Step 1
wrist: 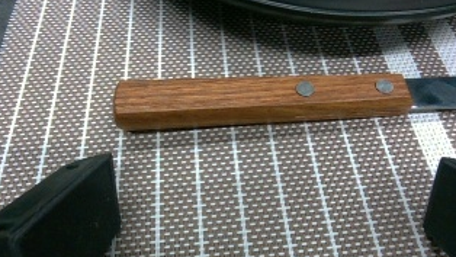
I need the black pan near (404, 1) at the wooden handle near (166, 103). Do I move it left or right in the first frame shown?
left
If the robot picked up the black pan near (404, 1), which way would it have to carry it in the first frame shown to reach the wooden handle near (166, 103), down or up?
down
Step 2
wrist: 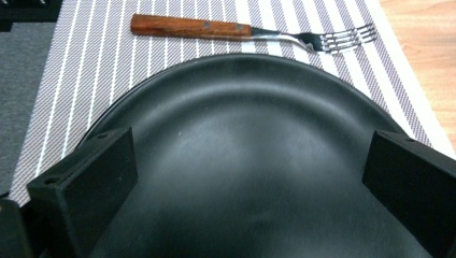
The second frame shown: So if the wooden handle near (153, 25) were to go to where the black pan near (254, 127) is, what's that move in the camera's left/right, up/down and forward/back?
3.1 inches to the right, then 3.3 inches down, then 1.2 inches back
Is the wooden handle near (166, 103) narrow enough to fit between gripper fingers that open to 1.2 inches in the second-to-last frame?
yes
